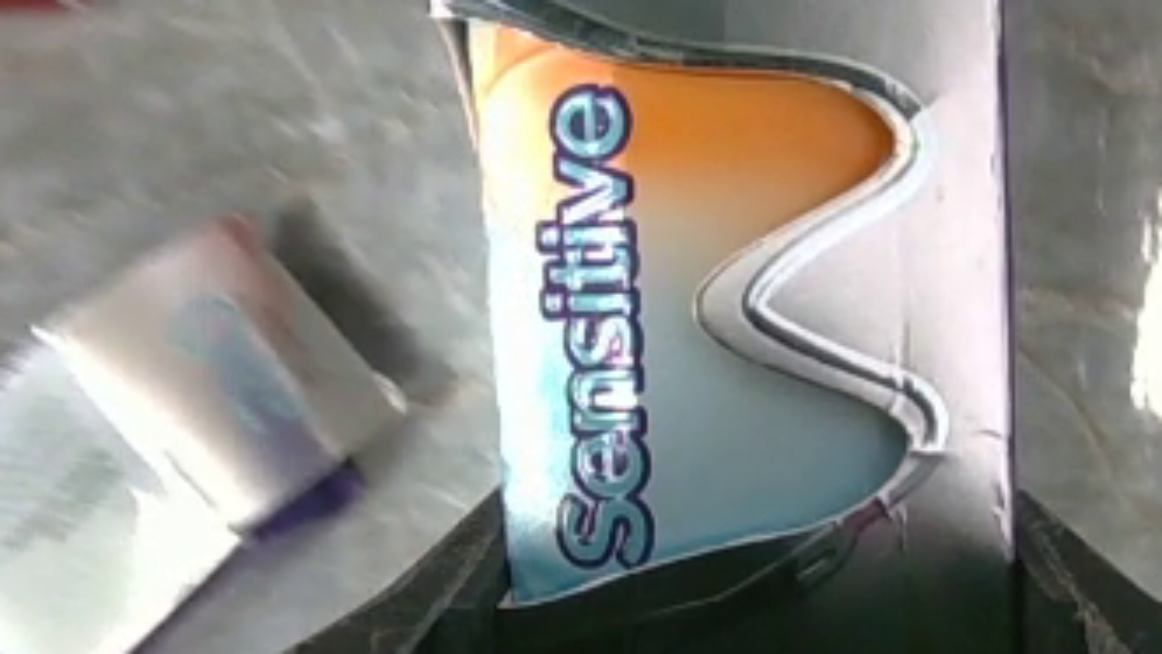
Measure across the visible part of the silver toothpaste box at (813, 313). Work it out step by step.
Actual span ≈ 4.2 cm
Endpoints: (495, 327), (1006, 305)
Span in the image = √((1006 - 495)² + (327 - 305)²) = 511 px
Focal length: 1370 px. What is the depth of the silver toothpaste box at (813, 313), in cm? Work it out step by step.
Depth = focal length · actual span / span in the image = 1370 · 4.2 / 511 = 11.3 cm
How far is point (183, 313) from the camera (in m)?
0.229
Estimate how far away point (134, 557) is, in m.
0.224
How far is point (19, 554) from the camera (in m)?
0.228
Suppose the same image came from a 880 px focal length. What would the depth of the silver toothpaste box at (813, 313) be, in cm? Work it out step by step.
Depth = focal length · actual span / span in the image = 880 · 4.2 / 511 = 7.2 cm
